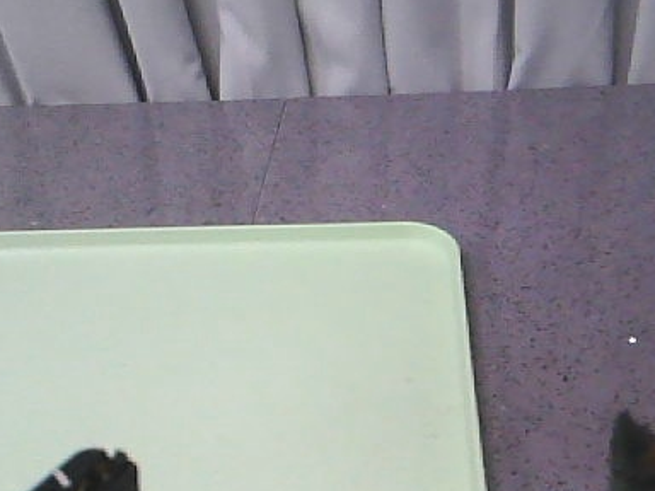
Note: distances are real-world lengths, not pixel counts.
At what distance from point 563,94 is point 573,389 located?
357 mm

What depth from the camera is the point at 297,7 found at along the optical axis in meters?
0.713

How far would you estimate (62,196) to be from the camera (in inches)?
24.61

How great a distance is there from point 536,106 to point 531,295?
0.257 m

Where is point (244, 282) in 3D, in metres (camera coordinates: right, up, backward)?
(-0.050, -0.022, -0.507)

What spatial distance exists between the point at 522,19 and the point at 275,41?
20.6 centimetres

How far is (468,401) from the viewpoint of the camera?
1.336 feet

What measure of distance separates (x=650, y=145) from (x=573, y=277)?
18.1cm

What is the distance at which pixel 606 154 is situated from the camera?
61.7 cm

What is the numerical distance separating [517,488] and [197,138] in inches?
16.56

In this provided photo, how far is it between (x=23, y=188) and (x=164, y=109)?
0.498 feet

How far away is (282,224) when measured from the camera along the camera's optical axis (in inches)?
22.36

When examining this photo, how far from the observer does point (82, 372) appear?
448 millimetres

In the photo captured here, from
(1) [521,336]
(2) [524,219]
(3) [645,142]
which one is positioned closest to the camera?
(1) [521,336]

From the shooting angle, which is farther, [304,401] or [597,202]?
[597,202]

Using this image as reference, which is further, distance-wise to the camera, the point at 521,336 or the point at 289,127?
the point at 289,127

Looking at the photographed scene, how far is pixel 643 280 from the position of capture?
488 millimetres

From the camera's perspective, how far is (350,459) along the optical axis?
1.276 ft

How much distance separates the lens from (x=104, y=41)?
729 millimetres

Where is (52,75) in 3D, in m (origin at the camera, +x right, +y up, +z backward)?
(-0.241, 0.148, -0.752)

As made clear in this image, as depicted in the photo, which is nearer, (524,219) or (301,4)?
(524,219)

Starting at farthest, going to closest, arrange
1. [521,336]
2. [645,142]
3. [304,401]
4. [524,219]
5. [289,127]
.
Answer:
1. [289,127]
2. [645,142]
3. [524,219]
4. [521,336]
5. [304,401]

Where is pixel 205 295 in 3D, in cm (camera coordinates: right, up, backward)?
(-7.2, -3.0, -49.7)
